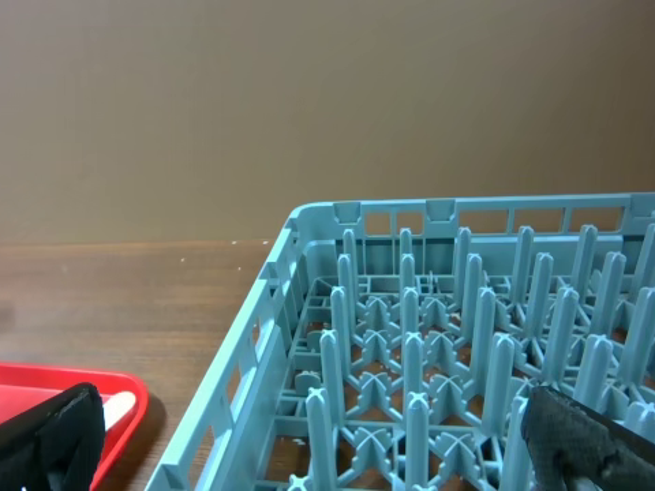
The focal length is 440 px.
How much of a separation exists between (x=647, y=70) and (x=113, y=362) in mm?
652

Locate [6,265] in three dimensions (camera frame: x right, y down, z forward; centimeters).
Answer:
(-47.5, 2.9, 63.5)

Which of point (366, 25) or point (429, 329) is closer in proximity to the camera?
point (429, 329)

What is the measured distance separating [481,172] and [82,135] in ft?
1.81

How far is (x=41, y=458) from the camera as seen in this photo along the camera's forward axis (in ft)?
0.24

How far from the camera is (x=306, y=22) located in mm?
523

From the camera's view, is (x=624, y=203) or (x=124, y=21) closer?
(x=624, y=203)

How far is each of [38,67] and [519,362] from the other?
674 mm

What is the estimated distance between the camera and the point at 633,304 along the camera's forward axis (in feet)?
1.27

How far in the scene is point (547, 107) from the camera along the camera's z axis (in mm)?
536

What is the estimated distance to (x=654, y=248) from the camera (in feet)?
1.34

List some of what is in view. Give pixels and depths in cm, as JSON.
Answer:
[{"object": "red tray", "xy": [19, 389], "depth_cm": 38.1}]

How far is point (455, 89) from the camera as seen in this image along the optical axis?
0.54 metres

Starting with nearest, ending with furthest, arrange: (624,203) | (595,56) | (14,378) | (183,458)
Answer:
(183,458)
(14,378)
(624,203)
(595,56)

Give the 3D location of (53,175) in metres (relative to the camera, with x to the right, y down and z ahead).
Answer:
(-0.409, -0.105, 0.645)

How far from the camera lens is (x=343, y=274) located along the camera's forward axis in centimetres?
42.3

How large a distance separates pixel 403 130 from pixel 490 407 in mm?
375

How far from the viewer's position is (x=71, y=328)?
470 millimetres
